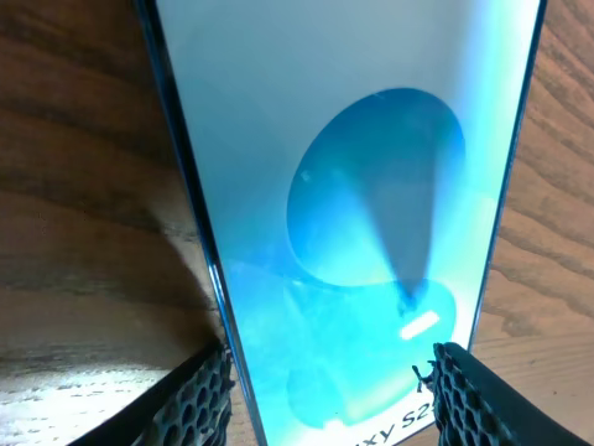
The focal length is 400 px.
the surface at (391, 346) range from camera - 0.113 metres.
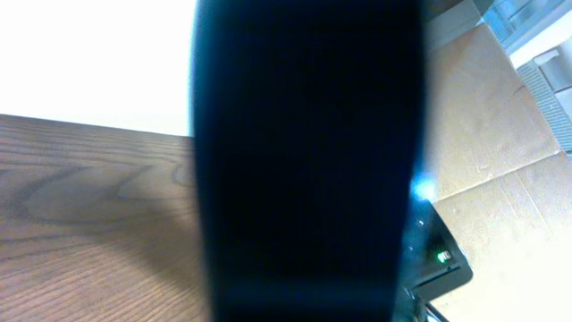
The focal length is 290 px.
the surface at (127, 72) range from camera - 0.340 metres.
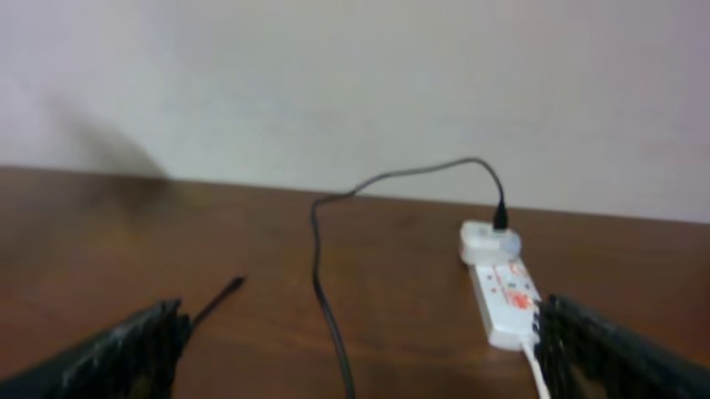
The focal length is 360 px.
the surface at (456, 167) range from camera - 0.613 metres.
